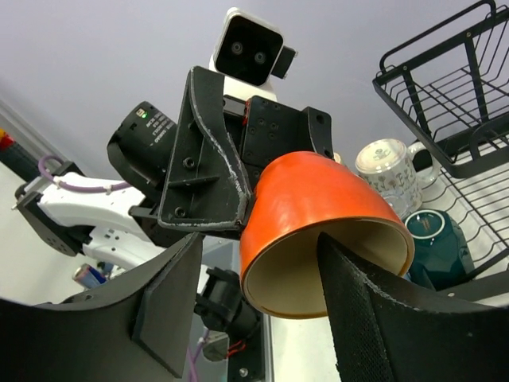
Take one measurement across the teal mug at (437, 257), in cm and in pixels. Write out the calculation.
True size ~ 10.4 cm
Edges: (422, 209), (447, 287)
Size in the image = sqrt((447 - 422)**2 + (287 - 209)**2) = 82 px
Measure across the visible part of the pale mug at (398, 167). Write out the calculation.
True size ~ 11.8 cm
Edges: (374, 142), (421, 191)
Size in the image = sqrt((421 - 374)**2 + (191 - 142)**2) = 68 px
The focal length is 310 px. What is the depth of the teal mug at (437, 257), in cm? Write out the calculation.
Depth = focal length * true size / size in the image = 310 * 10.4 / 82 = 39.3 cm
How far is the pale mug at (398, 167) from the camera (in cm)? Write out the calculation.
Depth = focal length * true size / size in the image = 310 * 11.8 / 68 = 53.8 cm
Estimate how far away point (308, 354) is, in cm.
49.3
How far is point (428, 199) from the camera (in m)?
0.550
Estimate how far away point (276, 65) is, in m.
0.233
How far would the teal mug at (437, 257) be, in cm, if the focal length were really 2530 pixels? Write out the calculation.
Depth = focal length * true size / size in the image = 2530 * 10.4 / 82 = 320.9 cm
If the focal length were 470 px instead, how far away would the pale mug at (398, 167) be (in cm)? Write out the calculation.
Depth = focal length * true size / size in the image = 470 * 11.8 / 68 = 81.6 cm
